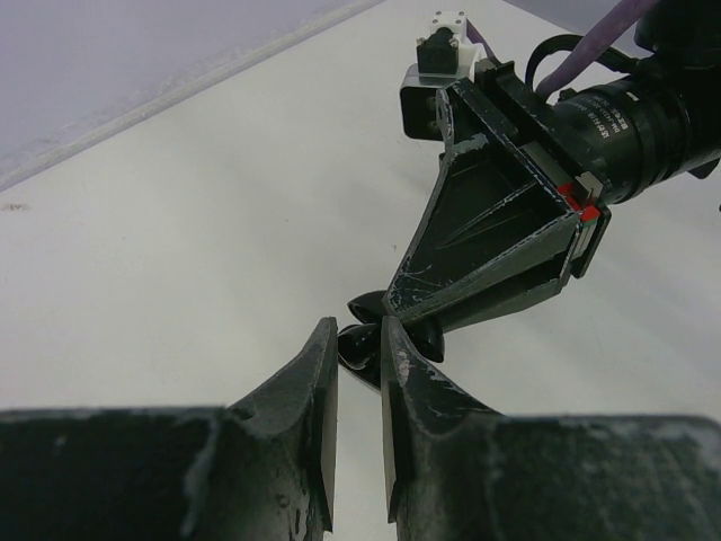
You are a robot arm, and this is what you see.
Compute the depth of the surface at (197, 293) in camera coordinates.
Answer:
Close to 384 mm.
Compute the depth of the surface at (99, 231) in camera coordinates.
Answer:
Close to 429 mm.
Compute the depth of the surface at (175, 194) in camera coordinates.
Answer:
Close to 449 mm.
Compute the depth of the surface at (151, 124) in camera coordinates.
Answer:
Close to 511 mm.
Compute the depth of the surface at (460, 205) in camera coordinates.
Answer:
Close to 191 mm.
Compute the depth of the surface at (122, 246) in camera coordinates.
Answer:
Close to 417 mm.
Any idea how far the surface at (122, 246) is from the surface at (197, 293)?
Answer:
I get 102 mm.
